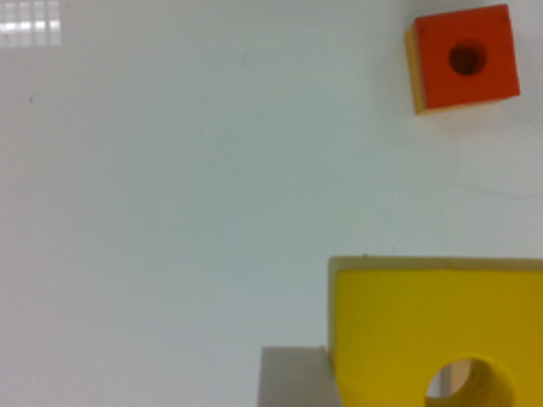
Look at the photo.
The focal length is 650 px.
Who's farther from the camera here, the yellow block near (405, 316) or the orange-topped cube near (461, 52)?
orange-topped cube
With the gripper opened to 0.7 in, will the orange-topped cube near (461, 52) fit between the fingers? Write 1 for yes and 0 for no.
0
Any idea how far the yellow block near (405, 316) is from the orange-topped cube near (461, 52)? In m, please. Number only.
0.206
